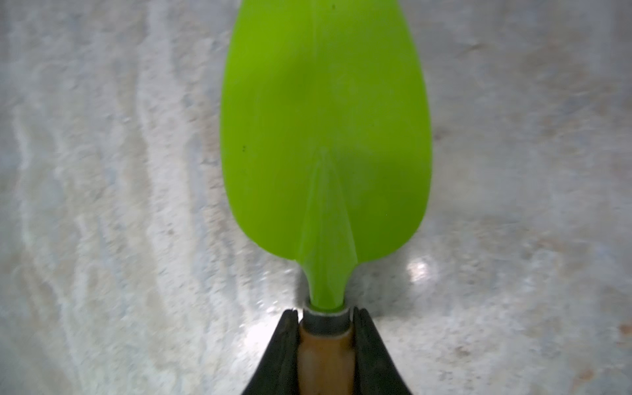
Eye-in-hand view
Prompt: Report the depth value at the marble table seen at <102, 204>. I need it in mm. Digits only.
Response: 97

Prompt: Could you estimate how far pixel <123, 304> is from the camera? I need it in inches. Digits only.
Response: 4.2

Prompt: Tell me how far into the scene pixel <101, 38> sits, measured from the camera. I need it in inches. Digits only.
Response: 3.3

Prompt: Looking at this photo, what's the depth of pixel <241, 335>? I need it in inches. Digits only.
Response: 4.1

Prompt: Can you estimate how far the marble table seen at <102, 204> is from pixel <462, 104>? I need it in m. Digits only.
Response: 0.151

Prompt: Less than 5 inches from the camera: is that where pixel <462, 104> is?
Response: yes

